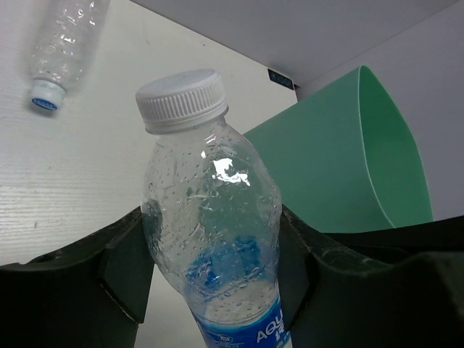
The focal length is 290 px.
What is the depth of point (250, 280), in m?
0.122
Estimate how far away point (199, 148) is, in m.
0.105
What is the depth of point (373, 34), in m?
0.644
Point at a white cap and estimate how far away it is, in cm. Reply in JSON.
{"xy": [176, 103], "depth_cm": 9.4}
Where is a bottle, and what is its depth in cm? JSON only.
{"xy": [73, 23], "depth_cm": 37.0}
